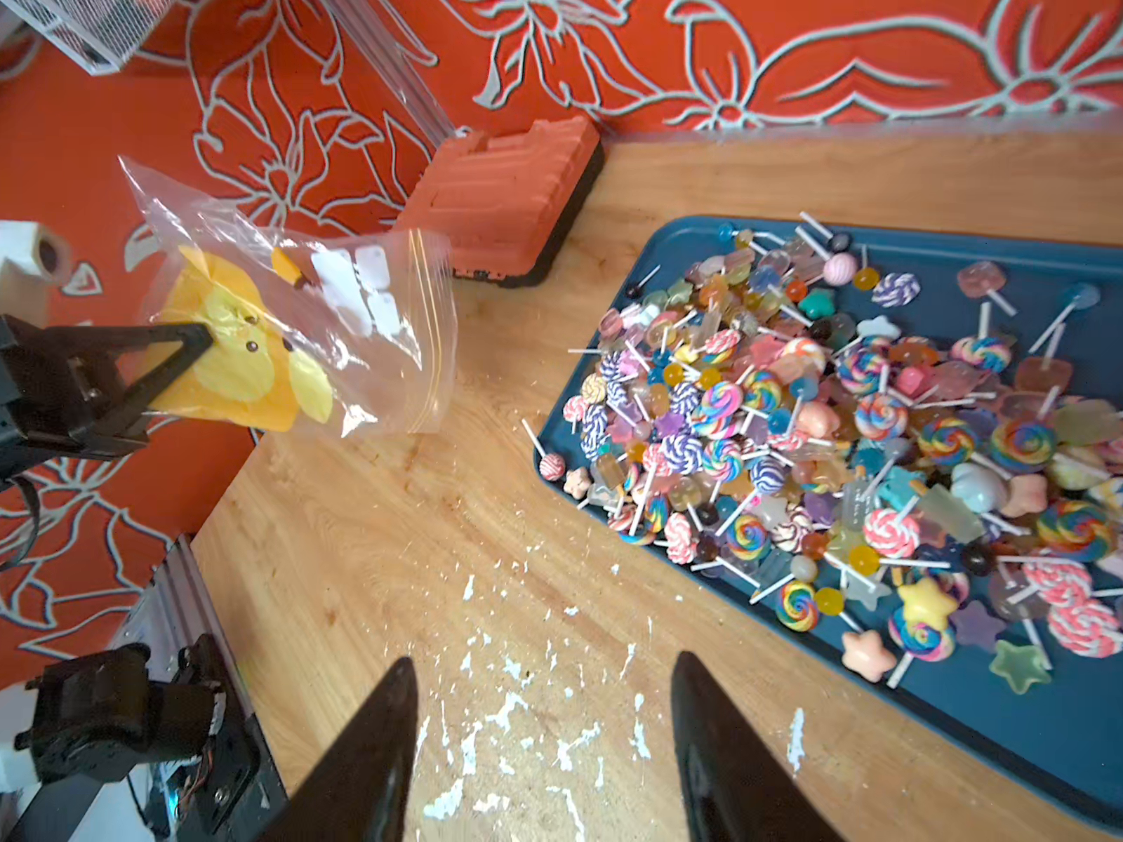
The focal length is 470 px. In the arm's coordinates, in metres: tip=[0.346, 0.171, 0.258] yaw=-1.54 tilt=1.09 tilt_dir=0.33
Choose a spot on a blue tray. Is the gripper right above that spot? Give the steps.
Blue tray: at (1090, 743)
Going straight down, the gripper lands at: (756, 708)
Offset right in the image ≈ 0.137 m
Offset up in the image ≈ -0.012 m
Image right, in the arm's axes = (cos(yaw), sin(yaw)) = (cos(-1.54), sin(-1.54)) = (0.031, -1.000)
Image up, in the arm's axes = (-sin(yaw), cos(yaw)) = (1.000, 0.031)
Move = offset right · image right + offset up · image up = 0.137 · (0.031, -1.000) + (-0.012) · (1.000, 0.031) = (-0.008, -0.137) m
Goal = tip + move = (0.346, 0.171) + (-0.008, -0.137) = (0.338, 0.034) m
Length of the move = √((-0.008)² + (-0.137)²) = 0.137 m
Lined up (within 0.02 m)? 0.137 ≥ 0.02, so no
